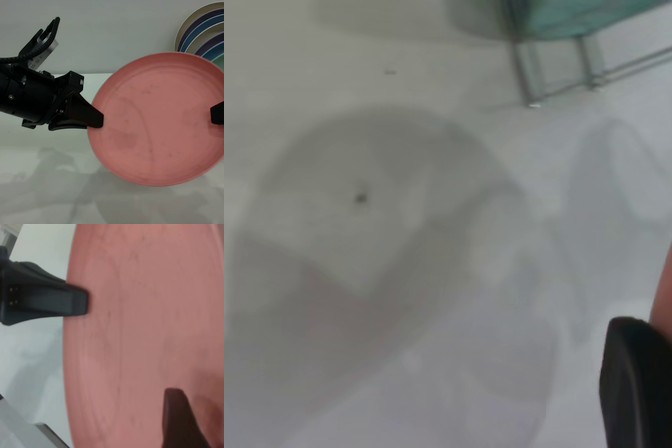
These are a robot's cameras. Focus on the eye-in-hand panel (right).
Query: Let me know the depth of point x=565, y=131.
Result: Somewhere near 39.8 cm.
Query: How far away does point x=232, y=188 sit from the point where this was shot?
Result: Point x=232, y=188 sits about 21.0 cm away.
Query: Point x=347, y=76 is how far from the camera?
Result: Close to 25.8 cm.
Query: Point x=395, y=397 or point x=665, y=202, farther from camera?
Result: It would be point x=665, y=202.
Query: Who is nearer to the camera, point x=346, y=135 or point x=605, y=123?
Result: Point x=346, y=135, I think.
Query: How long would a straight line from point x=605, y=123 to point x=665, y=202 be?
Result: I'd say 11.5 cm.
